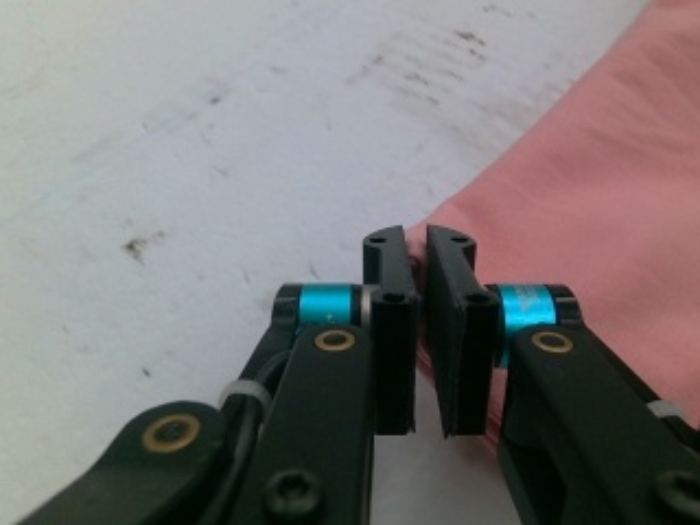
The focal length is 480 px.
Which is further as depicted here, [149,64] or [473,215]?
[149,64]

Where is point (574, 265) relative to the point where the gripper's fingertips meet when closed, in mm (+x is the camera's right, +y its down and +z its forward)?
(59, -6, 39)

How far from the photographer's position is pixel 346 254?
158 mm

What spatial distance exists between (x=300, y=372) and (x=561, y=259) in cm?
11.9

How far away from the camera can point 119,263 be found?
15.4 cm

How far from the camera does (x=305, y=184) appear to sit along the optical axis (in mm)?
175

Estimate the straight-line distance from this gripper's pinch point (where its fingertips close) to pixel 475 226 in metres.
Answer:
0.062

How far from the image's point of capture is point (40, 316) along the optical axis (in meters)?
0.143

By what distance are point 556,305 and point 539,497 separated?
32 mm

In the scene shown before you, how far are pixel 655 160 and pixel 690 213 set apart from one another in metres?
0.028

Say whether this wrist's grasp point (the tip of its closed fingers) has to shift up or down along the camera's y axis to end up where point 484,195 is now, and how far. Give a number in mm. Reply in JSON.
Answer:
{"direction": "up", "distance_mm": 32}

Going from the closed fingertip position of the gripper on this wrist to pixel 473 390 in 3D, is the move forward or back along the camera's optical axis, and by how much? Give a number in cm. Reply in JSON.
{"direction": "back", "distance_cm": 2.7}

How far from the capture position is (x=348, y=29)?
0.235m

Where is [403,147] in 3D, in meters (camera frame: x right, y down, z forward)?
(0.021, -0.046, 0.188)

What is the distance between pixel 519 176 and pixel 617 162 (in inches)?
1.64

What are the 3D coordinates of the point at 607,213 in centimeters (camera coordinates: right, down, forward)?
(9.2, -1.8, 16.6)

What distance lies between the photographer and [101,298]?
0.481ft

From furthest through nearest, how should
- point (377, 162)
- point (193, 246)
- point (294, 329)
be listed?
point (377, 162), point (193, 246), point (294, 329)

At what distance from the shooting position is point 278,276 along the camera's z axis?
15.2 centimetres

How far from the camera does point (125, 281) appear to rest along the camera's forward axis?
0.492 feet

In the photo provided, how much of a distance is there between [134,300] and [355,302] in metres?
0.088

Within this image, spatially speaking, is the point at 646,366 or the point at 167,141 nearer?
the point at 646,366

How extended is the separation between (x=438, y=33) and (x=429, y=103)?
2.30 inches

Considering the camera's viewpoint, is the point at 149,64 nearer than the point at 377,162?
No

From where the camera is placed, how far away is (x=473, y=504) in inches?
4.60

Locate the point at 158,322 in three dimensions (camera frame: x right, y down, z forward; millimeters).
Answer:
(-56, 18, 142)

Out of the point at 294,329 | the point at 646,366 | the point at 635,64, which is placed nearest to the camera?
the point at 294,329
